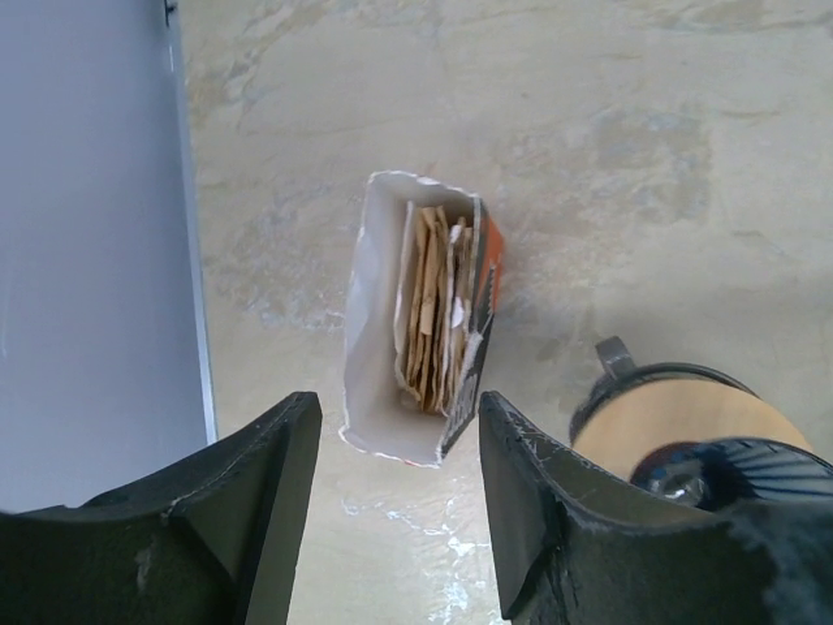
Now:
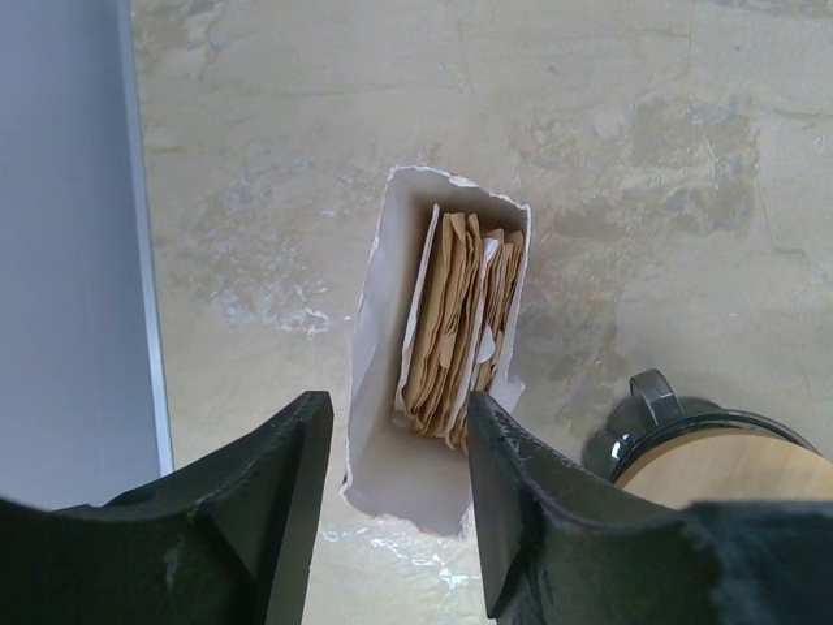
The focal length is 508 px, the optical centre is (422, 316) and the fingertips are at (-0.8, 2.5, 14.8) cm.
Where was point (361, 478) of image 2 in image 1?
[360, 424]
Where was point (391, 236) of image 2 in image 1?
[376, 228]
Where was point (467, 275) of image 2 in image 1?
[439, 255]
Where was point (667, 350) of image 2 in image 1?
[641, 329]
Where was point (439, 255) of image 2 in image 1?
[415, 241]
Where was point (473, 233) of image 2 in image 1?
[441, 222]
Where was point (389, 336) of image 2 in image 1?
[382, 312]
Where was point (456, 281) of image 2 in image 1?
[430, 262]
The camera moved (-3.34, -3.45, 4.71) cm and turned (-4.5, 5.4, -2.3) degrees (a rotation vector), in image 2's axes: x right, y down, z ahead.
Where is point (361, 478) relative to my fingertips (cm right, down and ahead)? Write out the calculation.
Same point in image 1: (360, 424)
Lens distortion: small
Corrected for the turn = (360, 424) rotated by (4.5, -5.4, 2.3) degrees = (308, 381)
Parallax in y = 381 − 478 = -97 px
Pixels from centre = 381 − 316 = 65 px
Depth = (focal length × move down − pixels from centre × move ahead) ÷ parallax = (508 × (-3.45) − 65 × 4.71) ÷ (-97) = (-1752.6 − 306.15) ÷ (-97) = -2058.75 ÷ (-97) = 21.2 cm
Right of the camera = (x − centre x) × depth ÷ focal length = (361 − 422) × 21.2 ÷ 508 = -2.5 cm
Down from the camera = (y − centre y) × depth ÷ focal length = (478 − 316) × 21.2 ÷ 508 = 6.8 cm
From the fingertips = (right, down, depth) − fingertips = (-2.5, 6.8, 21.2) − (-0.8, 2.5, 14.8) = (-1.7, 4.3, 6.4) cm
Would the fingertips close on that exact spot? no
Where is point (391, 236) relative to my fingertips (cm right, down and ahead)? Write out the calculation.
Same point in image 1: (376, 228)
Lens distortion: small
Corrected for the turn = (376, 228) rotated by (4.5, -5.4, 2.3) degrees = (330, 182)
Parallax in x = 330 − 391 = -61 px
Pixels from centre = 330 − 422 = -92 px
Depth = (focal length × move right − pixels from centre × move ahead) ÷ parallax = (508 × (-3.34) − (-92) × 4.71) ÷ (-61) = (-1696.72 − (-433.32)) ÷ (-61) = -1263.4 ÷ (-61) = 20.7 cm
Right of the camera = (x − centre x) × depth ÷ focal length = (391 − 422) × 20.7 ÷ 508 = -1.3 cm
Down from the camera = (y − centre y) × depth ÷ focal length = (236 − 316) × 20.7 ÷ 508 = -3.3 cm
From the fingertips = (right, down, depth) − fingertips = (-1.3, -3.3, 20.7) − (-0.8, 2.5, 14.8) = (-0.5, -5.8, 5.9) cm
Would the fingertips close on that exact spot? no
